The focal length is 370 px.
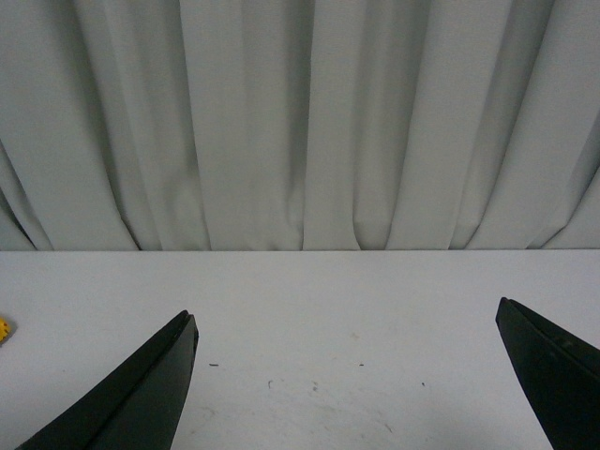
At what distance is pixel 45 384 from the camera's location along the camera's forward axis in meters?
0.386

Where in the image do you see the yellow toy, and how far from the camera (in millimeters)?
(3,328), 437 millimeters

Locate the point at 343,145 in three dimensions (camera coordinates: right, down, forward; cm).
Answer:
(5.3, -10.4, 46.3)

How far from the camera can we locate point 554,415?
8.1 cm

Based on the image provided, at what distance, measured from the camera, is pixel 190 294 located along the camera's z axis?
50.5 cm

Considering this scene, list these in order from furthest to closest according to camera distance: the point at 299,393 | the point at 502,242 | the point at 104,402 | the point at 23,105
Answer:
the point at 502,242
the point at 23,105
the point at 299,393
the point at 104,402

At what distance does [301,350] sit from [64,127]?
39.8 centimetres

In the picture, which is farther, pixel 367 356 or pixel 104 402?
pixel 367 356

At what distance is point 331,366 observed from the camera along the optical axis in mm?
403

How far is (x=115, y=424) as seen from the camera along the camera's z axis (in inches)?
2.54

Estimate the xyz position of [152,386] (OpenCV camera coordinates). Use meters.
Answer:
(-0.030, 0.032, 0.076)

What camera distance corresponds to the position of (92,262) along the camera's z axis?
56.9 cm

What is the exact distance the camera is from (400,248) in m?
0.582

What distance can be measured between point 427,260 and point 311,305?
0.202 metres

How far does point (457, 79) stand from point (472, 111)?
0.043 metres

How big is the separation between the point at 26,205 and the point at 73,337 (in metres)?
0.240

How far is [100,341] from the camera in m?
0.436

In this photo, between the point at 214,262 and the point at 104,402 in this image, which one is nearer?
the point at 104,402
